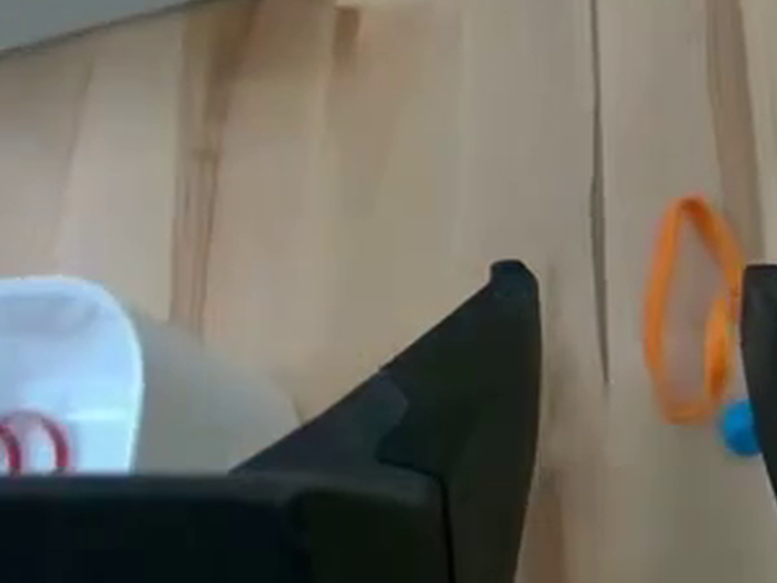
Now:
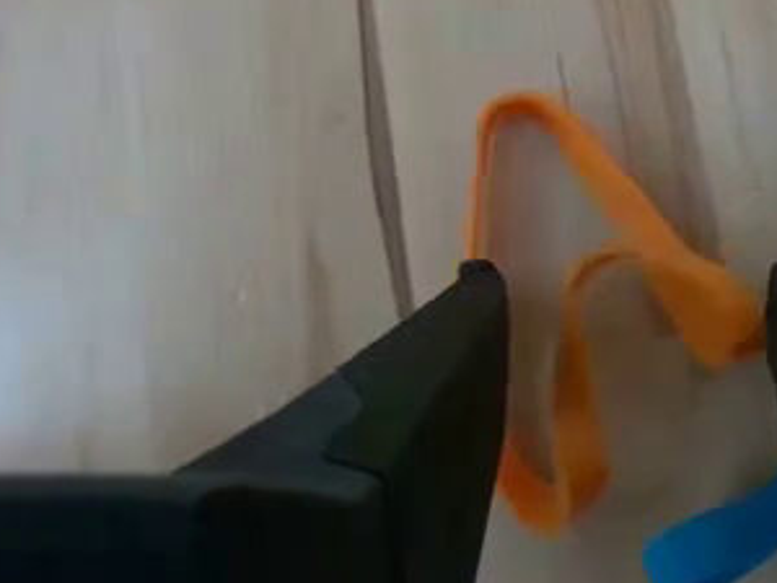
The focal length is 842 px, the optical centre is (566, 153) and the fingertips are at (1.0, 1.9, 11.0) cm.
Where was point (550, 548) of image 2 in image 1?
[677, 434]
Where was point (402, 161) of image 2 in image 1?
[610, 231]
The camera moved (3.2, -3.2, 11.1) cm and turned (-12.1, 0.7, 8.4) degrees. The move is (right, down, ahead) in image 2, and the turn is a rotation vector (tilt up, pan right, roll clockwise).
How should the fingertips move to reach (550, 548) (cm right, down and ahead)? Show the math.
Match in image 1: (677, 434)
Lens distortion: small
Corrected for the turn = (677, 434) rotated by (12.1, -0.7, -8.4) degrees = (687, 230)
Disparity in y = 230 - 548 = -318 px
Pixels from centre = 230 - 153 = 77 px
Depth = (focal length × move down - pixels from centre × move ahead) / disparity = (842 × (-3.2) - 77 × 11.1) / (-318) = (-2694.4 - 854.7) / (-318) = -3549.1 / (-318) = 11.2 cm
Right of the camera = (x - centre x) × depth / focal length = (550 - 566) × 11.2 / 842 = -0.2 cm
Down from the camera = (y - centre y) × depth / focal length = (548 - 153) × 11.2 / 842 = 5.3 cm
Offset = (right, down, depth) - fingertips = (-0.2, 5.3, 11.2) - (1.0, 1.9, 11.0) = (-1.2, 3.4, 0.2) cm
Between the fingers? no
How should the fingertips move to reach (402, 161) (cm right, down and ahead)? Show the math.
Match in image 1: (610, 231)
Lens distortion: small
Corrected for the turn = (610, 231) rotated by (12.1, -0.7, -8.4) degrees = (598, 47)
Disparity in x = 598 - 402 = 196 px
Pixels from centre = 598 - 566 = 32 px
Depth = (focal length × move right - pixels from centre × move ahead) / disparity = (842 × 3.2 - 32 × 11.1) / 196 = (2694.4 - 355.2) / 196 = 2339.2 / 196 = 11.9 cm
Right of the camera = (x - centre x) × depth / focal length = (402 - 566) × 11.9 / 842 = -2.3 cm
Down from the camera = (y - centre y) × depth / focal length = (161 - 153) × 11.9 / 842 = 0.1 cm
Offset = (right, down, depth) - fingertips = (-2.3, 0.1, 11.9) - (1.0, 1.9, 11.0) = (-3.3, -1.8, 0.9) cm
Between the fingers? maybe
